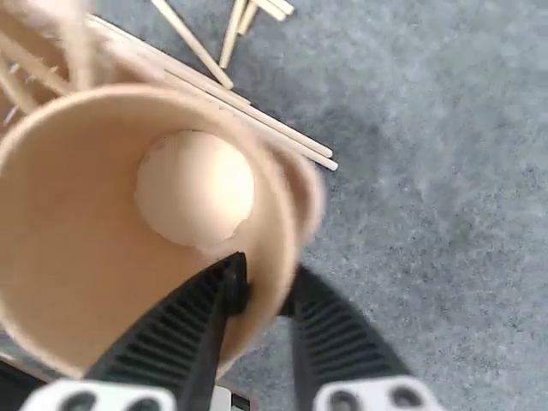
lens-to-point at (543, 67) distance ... 285 millimetres.
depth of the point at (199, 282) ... 118 millimetres.
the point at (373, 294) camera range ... 281 millimetres.
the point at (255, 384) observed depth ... 273 millimetres.
